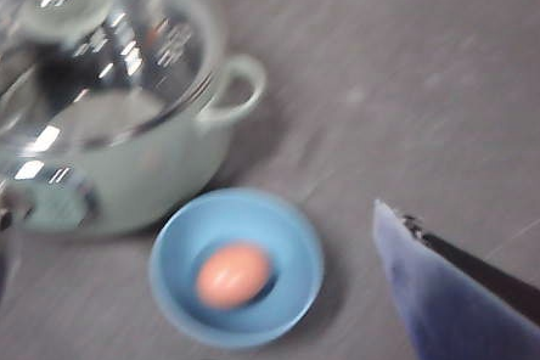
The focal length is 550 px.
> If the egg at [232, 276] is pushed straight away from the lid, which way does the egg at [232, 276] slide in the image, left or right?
right
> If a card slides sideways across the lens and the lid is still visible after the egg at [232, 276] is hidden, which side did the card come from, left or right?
right
